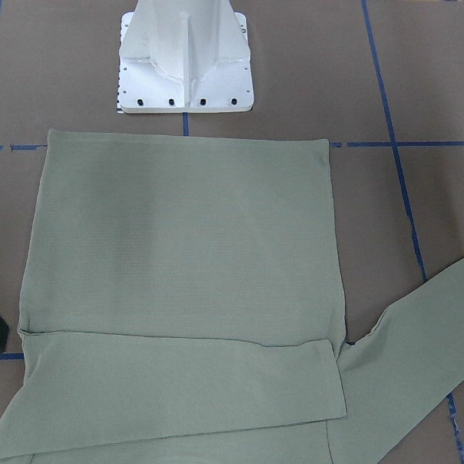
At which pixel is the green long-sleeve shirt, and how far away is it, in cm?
(193, 381), 80.8 cm
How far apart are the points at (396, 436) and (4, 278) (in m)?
0.666
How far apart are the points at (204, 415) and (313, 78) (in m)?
0.711
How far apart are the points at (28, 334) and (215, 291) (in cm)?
30.0
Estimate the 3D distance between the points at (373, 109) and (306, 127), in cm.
15.1
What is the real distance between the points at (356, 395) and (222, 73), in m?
0.673
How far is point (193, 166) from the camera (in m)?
0.974
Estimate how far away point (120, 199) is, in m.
0.941
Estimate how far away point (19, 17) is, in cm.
112.1
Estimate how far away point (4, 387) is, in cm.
79.8
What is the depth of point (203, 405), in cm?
79.2
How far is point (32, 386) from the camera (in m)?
0.781
